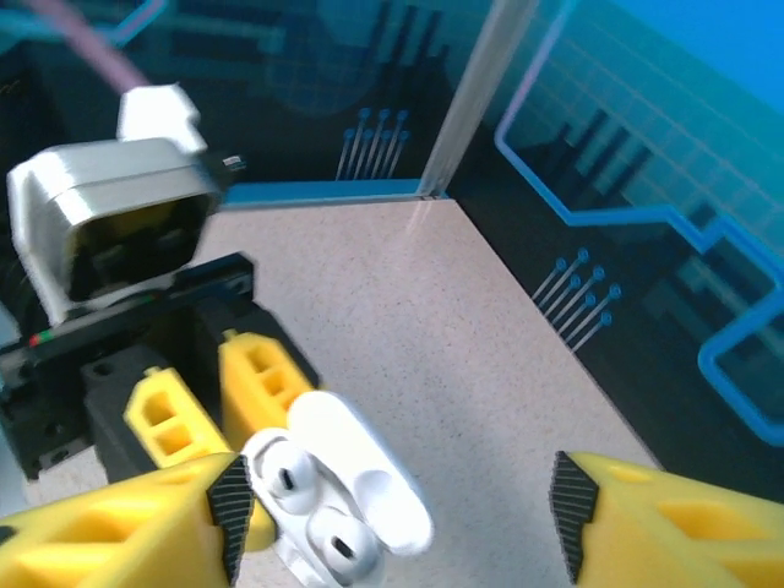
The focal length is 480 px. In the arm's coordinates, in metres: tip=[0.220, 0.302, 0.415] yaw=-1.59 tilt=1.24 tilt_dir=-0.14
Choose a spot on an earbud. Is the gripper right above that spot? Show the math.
Earbud: pixel (287, 472)
Spot straight below the gripper: (325, 563)
Gap right in the image ≈ -0.014 m
Gap up in the image ≈ 0.023 m
Image right, in the arm's axes = (cos(yaw), sin(yaw)) = (cos(-1.59), sin(-1.59)) = (-0.019, -1.000)
Image up, in the arm's axes = (-sin(yaw), cos(yaw)) = (1.000, -0.019)
Move = gap right × image right + gap up × image up = -0.014 × (-0.019, -1.000) + 0.023 × (1.000, -0.019) = (0.023, 0.014) m
Goal = tip + move = (0.220, 0.302) + (0.023, 0.014) = (0.243, 0.316) m
Length of the move = √(0.023² + 0.014²) = 0.027 m
Lined up (within 0.02 m)? 0.027 ≥ 0.02, so no
